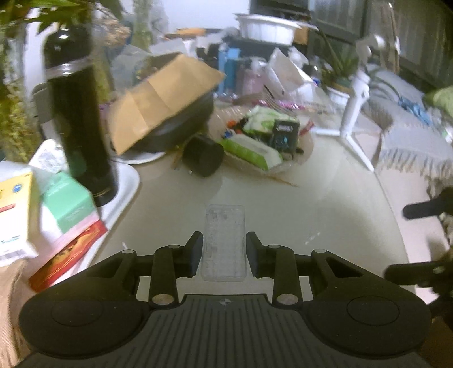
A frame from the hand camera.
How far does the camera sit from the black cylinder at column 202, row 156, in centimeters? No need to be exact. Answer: About 30 cm
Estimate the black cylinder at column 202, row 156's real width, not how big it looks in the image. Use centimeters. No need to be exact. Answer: About 6 cm
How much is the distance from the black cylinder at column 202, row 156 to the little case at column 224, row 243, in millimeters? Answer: About 181 mm
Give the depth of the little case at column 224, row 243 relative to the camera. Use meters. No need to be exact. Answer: About 0.15 m
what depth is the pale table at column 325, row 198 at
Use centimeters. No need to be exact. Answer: About 32 cm
